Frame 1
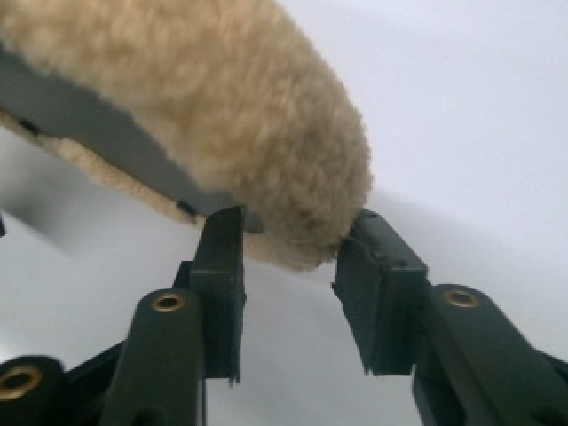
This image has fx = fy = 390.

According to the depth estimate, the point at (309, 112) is 2.7in from the camera.
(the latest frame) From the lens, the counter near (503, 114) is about 8.6in away.
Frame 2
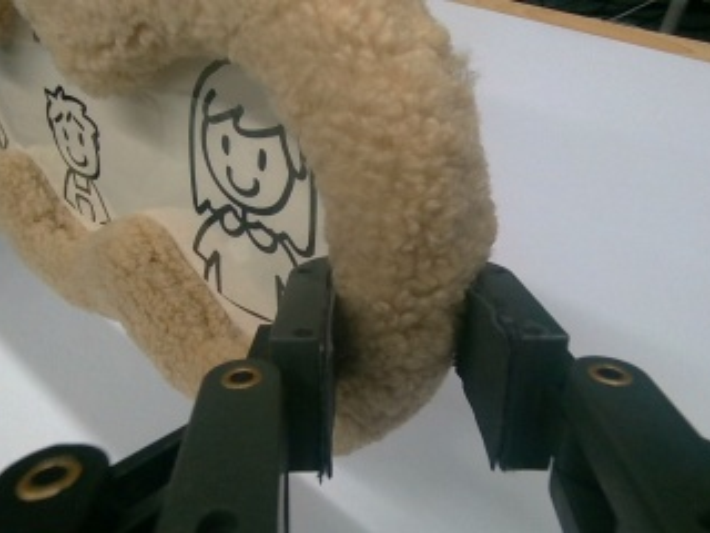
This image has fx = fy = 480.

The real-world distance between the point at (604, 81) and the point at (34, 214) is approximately 13.5in.
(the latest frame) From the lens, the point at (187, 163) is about 5.2in away.
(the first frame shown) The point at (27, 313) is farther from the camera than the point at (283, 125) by 4.0in.
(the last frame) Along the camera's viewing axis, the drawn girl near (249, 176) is 4.5in out.
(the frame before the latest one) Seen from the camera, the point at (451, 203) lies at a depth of 7.6in.
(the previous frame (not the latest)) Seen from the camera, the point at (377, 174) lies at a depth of 7.9in.
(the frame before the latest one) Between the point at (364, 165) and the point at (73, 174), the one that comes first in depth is the point at (364, 165).
